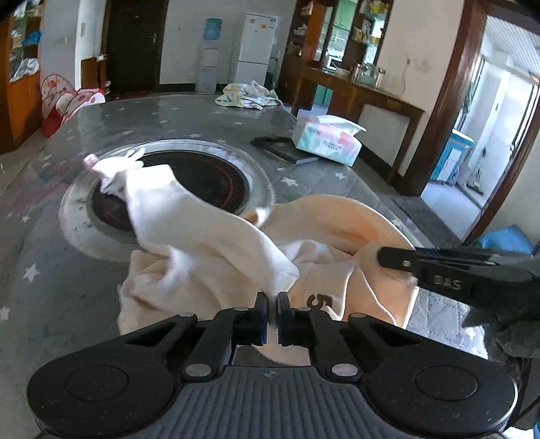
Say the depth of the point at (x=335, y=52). ~302.4 centimeters
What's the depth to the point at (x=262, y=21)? ~262.2 centimeters
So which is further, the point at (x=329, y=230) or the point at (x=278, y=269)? the point at (x=329, y=230)
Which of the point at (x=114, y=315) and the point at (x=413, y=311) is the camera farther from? the point at (x=413, y=311)
